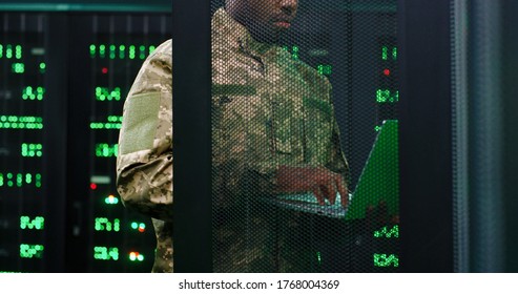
[INFO] the laptop near (366, 186) distance from lens (meters): 2.14
[INFO] sensor-to-green camouflage jacket near (241, 133) distance (meters): 2.22
[INFO] viewer distance to the chest pocket near (232, 121) (meters): 2.22
[INFO] pixel (270, 93) distance from viewpoint (meters): 2.20
[INFO] pixel (250, 42) camera depth (meters): 2.20
[INFO] pixel (205, 124) range from camera (meters): 2.20
[INFO] measured depth of pixel (442, 195) (meters): 2.08
